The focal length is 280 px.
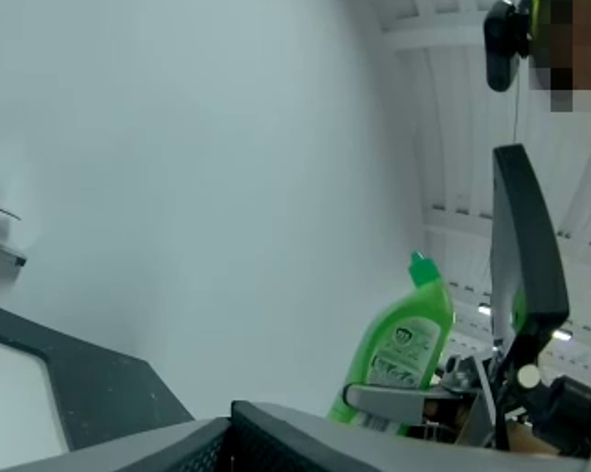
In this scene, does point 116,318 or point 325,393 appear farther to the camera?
point 325,393

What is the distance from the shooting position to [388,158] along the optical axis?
1.646 m

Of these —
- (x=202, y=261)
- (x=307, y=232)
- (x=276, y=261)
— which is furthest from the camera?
(x=307, y=232)

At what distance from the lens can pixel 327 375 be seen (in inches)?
63.25

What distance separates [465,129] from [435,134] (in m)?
0.224

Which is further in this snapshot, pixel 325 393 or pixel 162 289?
pixel 325 393

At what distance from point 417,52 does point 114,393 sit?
6.987 feet

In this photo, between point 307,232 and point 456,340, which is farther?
point 456,340

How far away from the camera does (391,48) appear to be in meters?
1.444

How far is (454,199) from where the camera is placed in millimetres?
2508

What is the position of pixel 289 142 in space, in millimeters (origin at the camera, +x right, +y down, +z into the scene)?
(-15, -309, 913)

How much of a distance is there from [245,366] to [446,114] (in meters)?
2.033

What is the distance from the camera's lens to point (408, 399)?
235mm

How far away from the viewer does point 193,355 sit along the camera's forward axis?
74.0 centimetres

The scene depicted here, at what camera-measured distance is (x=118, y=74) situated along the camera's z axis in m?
0.455

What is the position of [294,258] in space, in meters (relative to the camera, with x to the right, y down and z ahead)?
(-0.002, 0.083, 1.056)

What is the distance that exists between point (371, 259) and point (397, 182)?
54.7 cm

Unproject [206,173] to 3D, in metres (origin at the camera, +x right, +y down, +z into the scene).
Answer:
(-0.221, -0.164, 0.678)

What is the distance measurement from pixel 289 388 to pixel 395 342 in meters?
1.171

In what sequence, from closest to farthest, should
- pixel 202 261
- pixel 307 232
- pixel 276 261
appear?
pixel 202 261
pixel 276 261
pixel 307 232

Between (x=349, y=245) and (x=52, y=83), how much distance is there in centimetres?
131.5

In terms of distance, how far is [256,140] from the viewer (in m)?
0.795

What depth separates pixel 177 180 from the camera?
2.014ft
